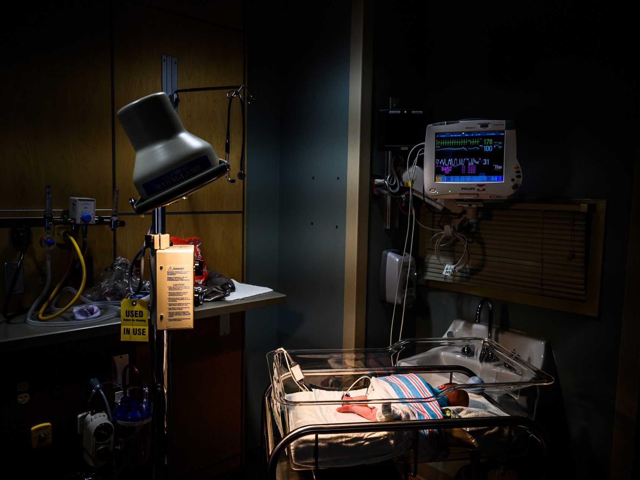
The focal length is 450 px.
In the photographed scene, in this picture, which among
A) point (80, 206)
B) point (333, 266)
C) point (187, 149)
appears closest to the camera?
point (187, 149)

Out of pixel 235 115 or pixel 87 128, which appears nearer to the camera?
pixel 87 128

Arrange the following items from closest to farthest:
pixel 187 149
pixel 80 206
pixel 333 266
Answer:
pixel 187 149, pixel 80 206, pixel 333 266

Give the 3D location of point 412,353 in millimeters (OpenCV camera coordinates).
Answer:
(445, 542, 2135)

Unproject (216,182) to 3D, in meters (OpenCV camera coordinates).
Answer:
(-0.62, -0.34, 2.66)

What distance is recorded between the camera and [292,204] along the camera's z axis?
2857mm

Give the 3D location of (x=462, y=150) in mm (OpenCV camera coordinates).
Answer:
(667, -417, 2086)

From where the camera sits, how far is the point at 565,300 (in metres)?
2.17

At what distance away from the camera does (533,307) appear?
2.29m

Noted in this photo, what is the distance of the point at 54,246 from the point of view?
205 cm

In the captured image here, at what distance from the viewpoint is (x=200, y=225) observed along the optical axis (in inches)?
102

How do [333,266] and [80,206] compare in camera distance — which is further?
[333,266]

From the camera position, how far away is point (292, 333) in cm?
289

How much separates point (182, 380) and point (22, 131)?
140 centimetres

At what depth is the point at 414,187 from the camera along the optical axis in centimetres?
238

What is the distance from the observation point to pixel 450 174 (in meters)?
2.11

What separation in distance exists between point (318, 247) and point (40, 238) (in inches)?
55.9

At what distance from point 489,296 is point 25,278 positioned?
7.63 feet

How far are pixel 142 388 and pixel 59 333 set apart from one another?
482 mm

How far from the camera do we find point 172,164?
1.06 m

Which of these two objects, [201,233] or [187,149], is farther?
[201,233]

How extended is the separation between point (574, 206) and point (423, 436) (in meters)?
1.32

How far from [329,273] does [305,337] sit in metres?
0.48
